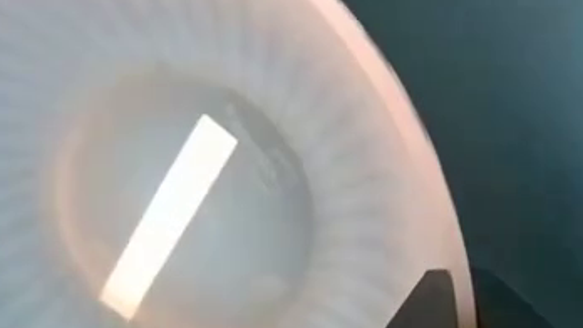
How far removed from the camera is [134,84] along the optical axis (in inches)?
6.64

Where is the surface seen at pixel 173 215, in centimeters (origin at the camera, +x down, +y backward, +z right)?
(1.6, -17.3, -3.5)

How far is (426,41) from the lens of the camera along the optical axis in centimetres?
20.1

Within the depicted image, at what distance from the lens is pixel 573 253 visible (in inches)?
6.75

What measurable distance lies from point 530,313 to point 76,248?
0.148m

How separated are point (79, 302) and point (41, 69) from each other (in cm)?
7.1

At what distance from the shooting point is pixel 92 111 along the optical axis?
0.575ft

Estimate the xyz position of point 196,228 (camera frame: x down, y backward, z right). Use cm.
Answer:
(2.0, -17.1, -2.8)

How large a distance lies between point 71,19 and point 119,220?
6.0cm

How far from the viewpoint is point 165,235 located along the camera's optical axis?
175 millimetres

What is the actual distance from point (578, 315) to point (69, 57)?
176 millimetres

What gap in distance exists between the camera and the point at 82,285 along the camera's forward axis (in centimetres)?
18.2

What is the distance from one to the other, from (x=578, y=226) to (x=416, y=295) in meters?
0.115

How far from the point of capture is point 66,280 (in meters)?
0.181

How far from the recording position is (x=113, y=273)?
18.2cm

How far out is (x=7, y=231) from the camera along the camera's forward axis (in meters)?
0.177

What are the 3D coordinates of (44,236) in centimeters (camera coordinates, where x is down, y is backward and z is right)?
(2.3, -18.1, -7.5)
